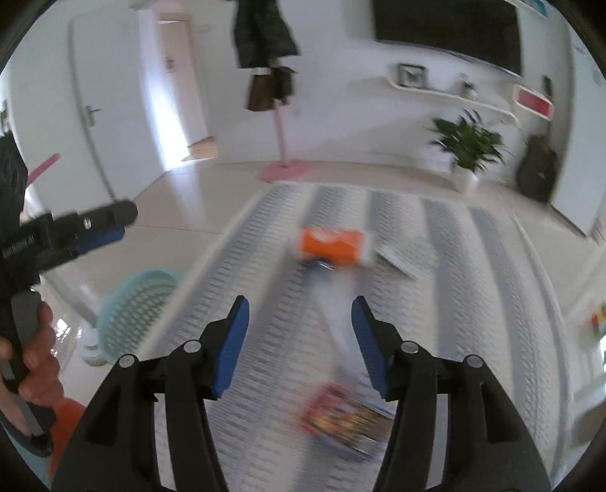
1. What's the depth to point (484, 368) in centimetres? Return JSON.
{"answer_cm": 6}
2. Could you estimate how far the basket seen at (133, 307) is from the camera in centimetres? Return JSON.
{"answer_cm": 49}
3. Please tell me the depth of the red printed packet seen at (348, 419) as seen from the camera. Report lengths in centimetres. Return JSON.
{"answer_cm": 18}
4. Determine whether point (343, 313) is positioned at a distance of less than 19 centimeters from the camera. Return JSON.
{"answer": false}
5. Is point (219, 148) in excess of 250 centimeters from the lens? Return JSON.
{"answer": false}
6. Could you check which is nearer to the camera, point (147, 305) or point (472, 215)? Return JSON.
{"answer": "point (472, 215)"}
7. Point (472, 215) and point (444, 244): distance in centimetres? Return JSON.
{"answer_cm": 15}
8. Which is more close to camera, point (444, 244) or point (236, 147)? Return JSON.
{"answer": "point (444, 244)"}
